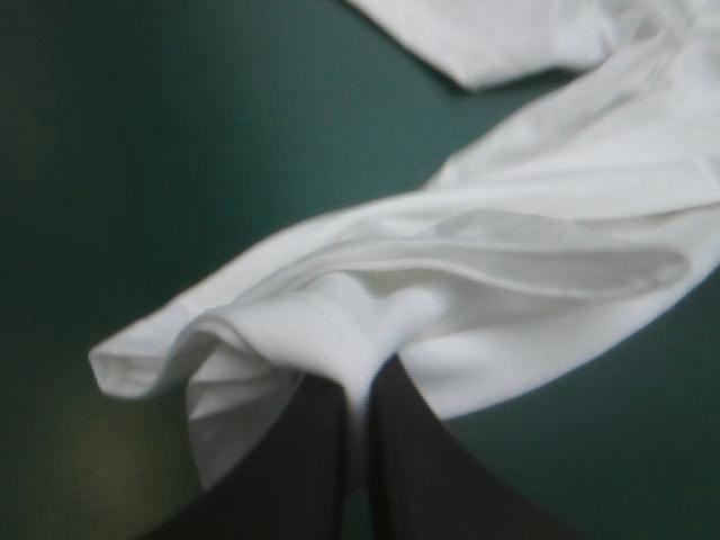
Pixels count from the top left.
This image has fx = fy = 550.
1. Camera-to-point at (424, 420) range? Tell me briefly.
Roughly 8.7 centimetres from the viewpoint.
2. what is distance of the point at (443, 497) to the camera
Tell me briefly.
6.7 centimetres, roughly.
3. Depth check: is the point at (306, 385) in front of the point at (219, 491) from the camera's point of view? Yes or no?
No
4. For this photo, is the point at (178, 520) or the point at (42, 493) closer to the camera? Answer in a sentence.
That's the point at (178, 520).
